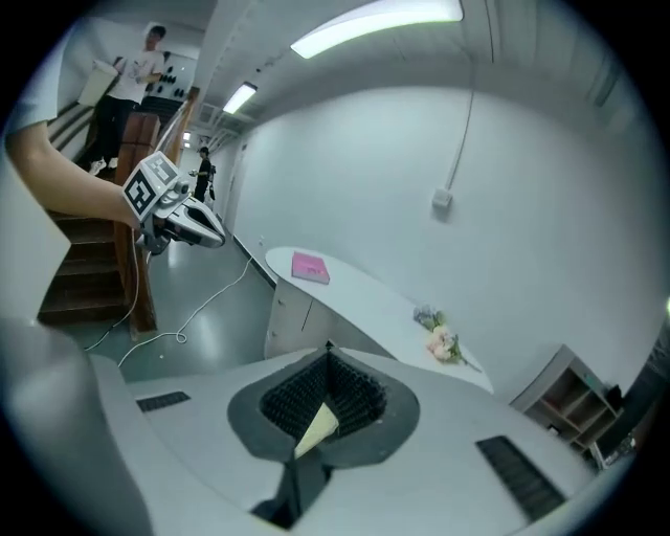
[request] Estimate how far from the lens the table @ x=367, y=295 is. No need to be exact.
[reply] 71 cm, roughly.
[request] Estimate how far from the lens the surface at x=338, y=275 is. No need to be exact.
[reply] 80 cm, roughly.
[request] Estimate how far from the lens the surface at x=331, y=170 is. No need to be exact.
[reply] 113 cm, roughly.
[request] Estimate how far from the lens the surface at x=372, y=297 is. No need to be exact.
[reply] 70 cm, roughly.
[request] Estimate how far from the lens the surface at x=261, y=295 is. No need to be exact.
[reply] 151 cm, roughly.
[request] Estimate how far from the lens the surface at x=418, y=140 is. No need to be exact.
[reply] 72 cm, roughly.
